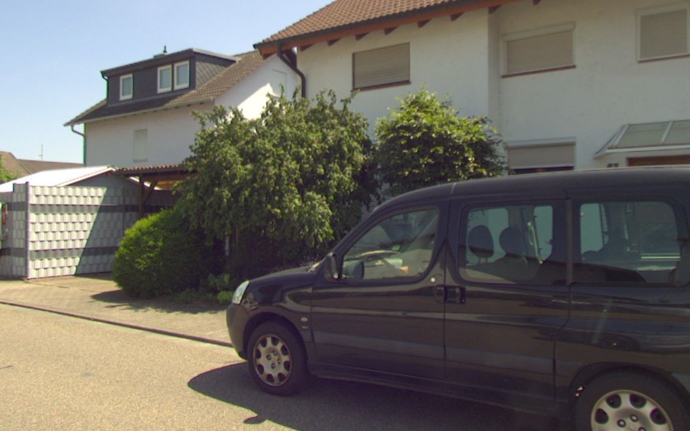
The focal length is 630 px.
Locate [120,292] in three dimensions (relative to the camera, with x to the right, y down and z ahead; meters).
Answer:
(-4.27, 1.41, 11.63)

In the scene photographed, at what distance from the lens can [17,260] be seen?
13.3 m

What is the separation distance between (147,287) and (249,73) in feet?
53.4

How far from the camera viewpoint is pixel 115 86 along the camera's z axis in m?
28.7

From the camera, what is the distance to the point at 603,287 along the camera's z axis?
3.71 metres

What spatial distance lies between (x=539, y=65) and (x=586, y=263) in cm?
965

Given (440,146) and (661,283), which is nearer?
(661,283)

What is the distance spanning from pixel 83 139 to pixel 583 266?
94.9 feet

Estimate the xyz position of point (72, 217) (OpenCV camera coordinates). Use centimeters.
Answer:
(-633, 3, 1405)

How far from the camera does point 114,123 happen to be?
27.8m

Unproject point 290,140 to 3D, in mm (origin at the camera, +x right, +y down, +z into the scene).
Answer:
(-901, -1199, 10183)

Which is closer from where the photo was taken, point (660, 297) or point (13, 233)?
point (660, 297)

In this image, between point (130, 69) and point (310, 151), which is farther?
point (130, 69)

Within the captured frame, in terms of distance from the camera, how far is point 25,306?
10032 millimetres

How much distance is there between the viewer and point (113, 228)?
15.0 metres

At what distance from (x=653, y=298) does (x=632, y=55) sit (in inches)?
374

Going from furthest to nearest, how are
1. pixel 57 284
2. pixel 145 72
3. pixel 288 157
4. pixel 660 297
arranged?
pixel 145 72
pixel 57 284
pixel 288 157
pixel 660 297

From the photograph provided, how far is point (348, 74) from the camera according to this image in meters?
14.4

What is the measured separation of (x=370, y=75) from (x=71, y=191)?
7355 millimetres

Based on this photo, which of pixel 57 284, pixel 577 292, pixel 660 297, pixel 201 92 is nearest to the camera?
pixel 660 297

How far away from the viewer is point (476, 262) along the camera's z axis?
421 centimetres

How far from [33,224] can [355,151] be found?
7534 mm

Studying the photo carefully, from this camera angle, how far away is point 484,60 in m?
12.6
